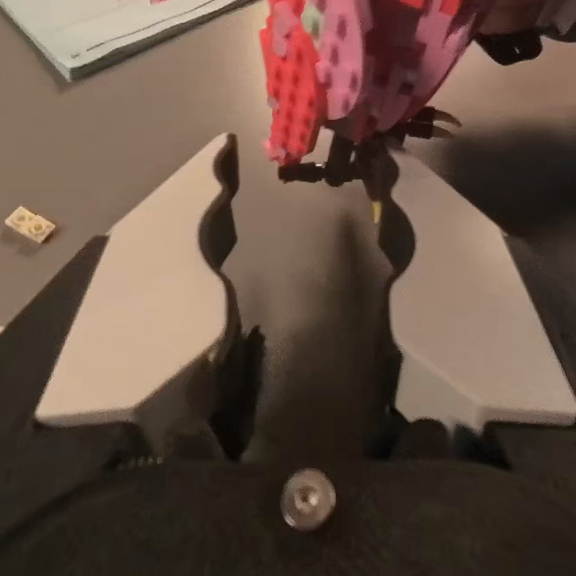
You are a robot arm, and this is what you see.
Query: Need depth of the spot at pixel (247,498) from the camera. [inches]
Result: 2
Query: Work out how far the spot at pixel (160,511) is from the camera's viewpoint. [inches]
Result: 2
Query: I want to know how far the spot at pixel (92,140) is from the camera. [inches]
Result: 8
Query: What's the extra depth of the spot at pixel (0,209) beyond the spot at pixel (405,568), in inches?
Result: 5
